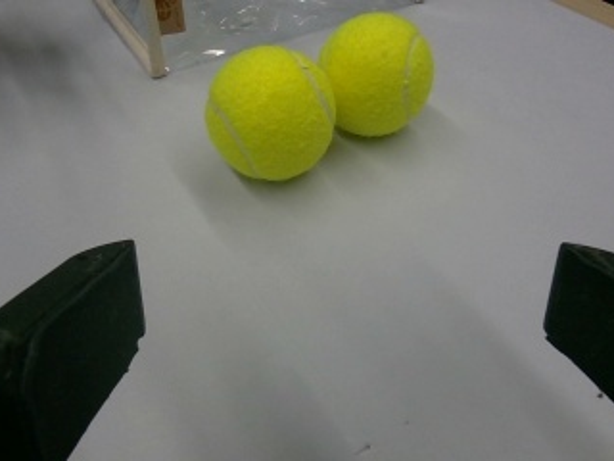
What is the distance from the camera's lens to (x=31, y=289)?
0.07 meters

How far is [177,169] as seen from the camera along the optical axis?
0.776 ft

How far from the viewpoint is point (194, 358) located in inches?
6.73

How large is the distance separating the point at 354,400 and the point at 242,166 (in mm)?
119

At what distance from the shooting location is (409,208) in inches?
8.76

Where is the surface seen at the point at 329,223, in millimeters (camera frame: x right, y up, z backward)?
(11, 3, -215)

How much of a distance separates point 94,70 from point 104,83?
2.0 cm

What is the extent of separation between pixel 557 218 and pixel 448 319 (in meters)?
0.09

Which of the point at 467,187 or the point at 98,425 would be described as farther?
the point at 467,187

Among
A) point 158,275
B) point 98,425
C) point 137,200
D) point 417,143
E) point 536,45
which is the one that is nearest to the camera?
point 98,425

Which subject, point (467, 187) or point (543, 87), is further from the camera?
point (543, 87)

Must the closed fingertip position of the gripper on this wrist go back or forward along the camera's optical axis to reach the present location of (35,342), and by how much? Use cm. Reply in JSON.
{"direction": "back", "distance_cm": 5.7}

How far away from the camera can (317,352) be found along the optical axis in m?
0.17

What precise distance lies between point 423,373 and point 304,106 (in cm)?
12.6

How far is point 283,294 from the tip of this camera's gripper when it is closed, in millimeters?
83

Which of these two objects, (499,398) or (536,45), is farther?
(536,45)

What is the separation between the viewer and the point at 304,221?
21.6cm

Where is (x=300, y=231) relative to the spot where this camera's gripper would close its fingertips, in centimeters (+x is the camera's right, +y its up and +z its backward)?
(-1.3, 0.6, -9.9)

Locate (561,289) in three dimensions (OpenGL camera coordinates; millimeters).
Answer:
(52, -12, -84)

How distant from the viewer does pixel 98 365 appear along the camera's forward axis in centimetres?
7.0

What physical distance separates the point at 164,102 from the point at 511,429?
263 mm

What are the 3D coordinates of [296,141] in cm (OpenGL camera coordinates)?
(-0.5, 4.1, -19.4)

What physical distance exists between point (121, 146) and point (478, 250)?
0.21m

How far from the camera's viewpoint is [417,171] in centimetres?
23.9

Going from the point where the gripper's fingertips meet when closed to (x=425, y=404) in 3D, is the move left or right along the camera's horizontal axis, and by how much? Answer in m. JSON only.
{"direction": "right", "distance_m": 0.037}

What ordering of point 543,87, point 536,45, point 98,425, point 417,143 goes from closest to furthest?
point 98,425
point 417,143
point 543,87
point 536,45

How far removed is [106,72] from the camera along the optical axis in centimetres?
29.5
